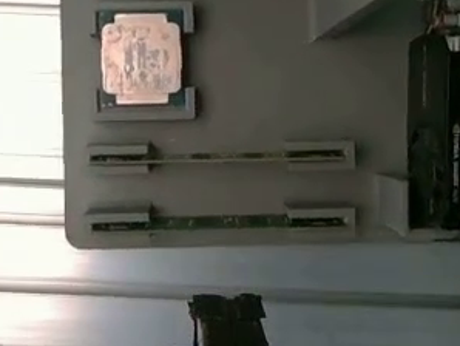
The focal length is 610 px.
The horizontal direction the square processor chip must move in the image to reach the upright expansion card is right.
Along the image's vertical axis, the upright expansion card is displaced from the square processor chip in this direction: down.
